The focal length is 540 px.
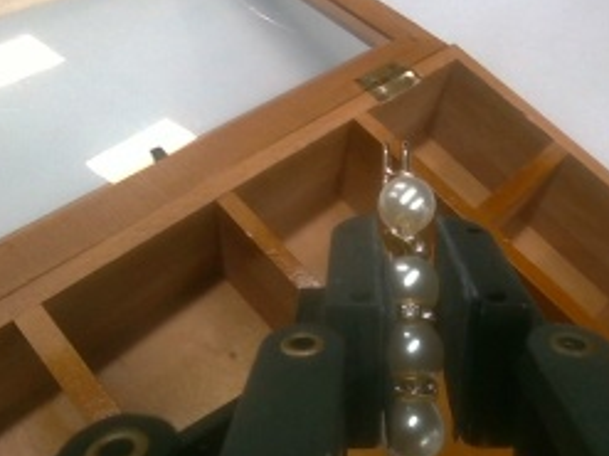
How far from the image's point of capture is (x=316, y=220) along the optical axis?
23.3 cm

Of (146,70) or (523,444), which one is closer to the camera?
(523,444)

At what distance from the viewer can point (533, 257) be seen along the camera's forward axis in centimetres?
23.9

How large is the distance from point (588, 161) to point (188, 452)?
19.9cm

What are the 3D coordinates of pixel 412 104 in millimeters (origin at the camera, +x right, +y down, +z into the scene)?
(47, -53, 228)

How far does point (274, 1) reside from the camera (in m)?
0.299

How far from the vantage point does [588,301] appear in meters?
0.229

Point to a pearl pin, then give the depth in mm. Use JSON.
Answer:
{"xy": [408, 338], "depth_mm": 85}

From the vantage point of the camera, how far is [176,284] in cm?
19.5

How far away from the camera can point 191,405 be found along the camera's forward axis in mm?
189

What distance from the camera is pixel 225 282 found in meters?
0.212

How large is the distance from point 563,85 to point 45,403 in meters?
0.304

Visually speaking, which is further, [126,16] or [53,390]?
[126,16]

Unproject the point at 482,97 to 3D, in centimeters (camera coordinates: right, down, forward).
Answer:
(7.8, -5.7, 22.7)

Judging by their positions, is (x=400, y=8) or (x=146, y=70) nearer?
(x=146, y=70)

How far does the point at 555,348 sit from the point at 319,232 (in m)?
0.167

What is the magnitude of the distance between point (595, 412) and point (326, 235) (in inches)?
7.02

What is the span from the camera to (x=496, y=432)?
3.02 inches
